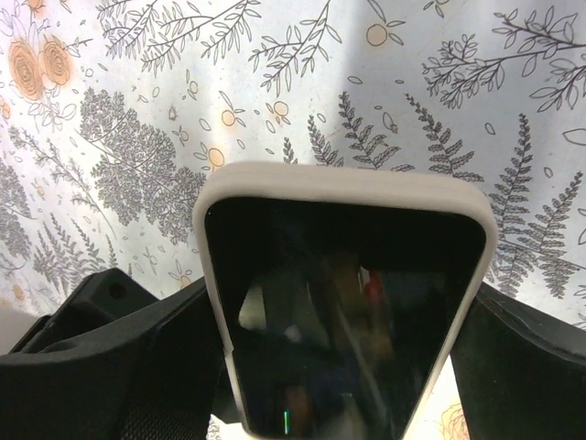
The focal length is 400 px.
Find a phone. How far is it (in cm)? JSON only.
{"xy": [346, 252], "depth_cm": 9.6}
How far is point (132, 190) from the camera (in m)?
0.260
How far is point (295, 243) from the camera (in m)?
0.094
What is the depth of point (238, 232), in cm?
9.2
